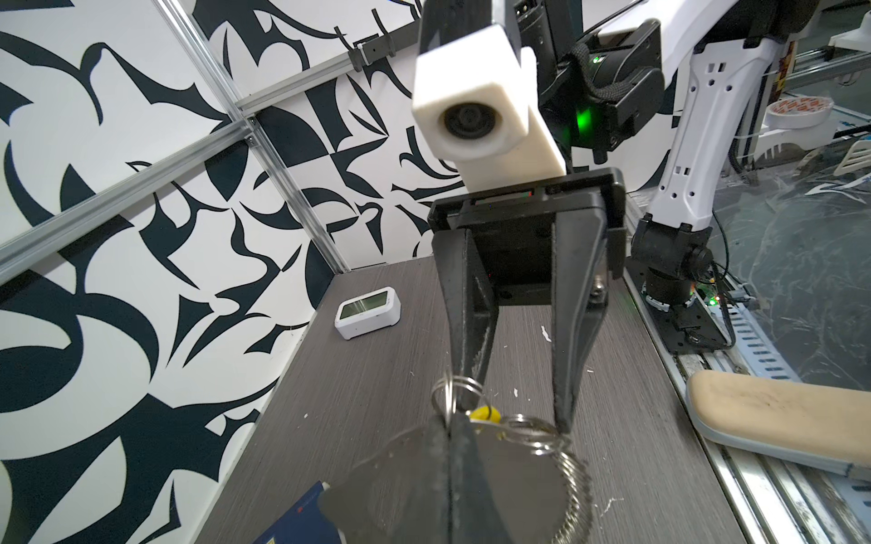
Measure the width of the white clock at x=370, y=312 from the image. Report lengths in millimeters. 81
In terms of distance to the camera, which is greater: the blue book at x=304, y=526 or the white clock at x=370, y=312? white clock
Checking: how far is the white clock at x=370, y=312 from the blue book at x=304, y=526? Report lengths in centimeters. 33.5
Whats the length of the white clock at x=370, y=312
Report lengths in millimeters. 146
